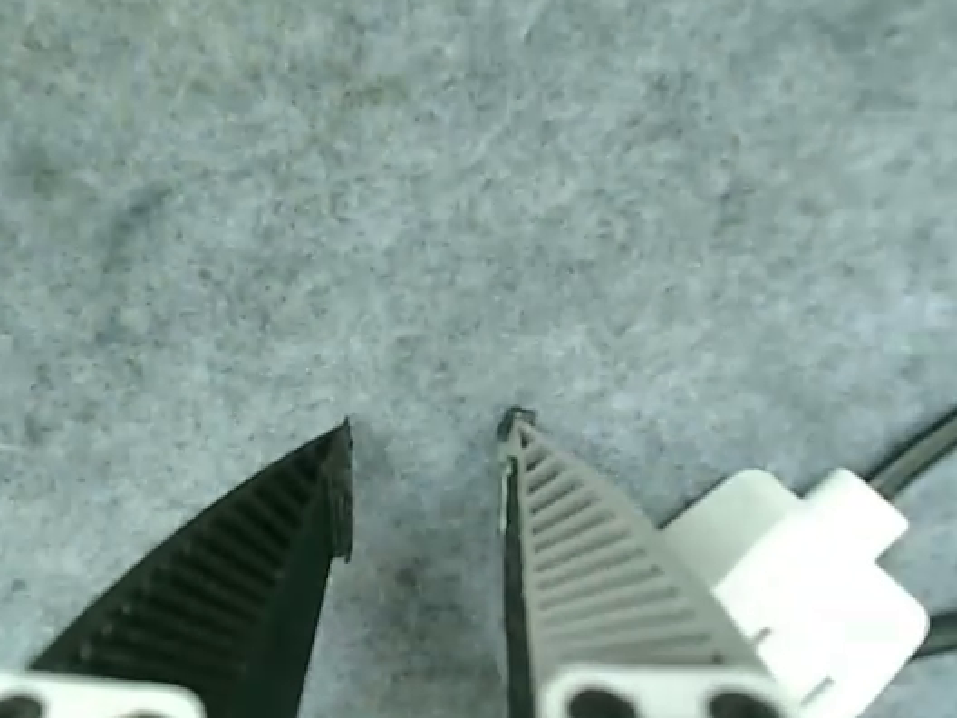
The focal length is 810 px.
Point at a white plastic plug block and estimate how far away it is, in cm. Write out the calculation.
Position in the image: (803, 577)
Opposite edges: (741, 471), (896, 673)
Apparent span = sqrt((896 - 741)**2 + (673 - 471)**2) = 255 px
Real span ~ 3.5 cm
Distance = focal length * real span / apparent span = 810 * 3.5 / 255 = 11.1 cm
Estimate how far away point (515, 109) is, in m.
0.103
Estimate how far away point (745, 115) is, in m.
0.101
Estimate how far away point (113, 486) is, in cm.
12.6
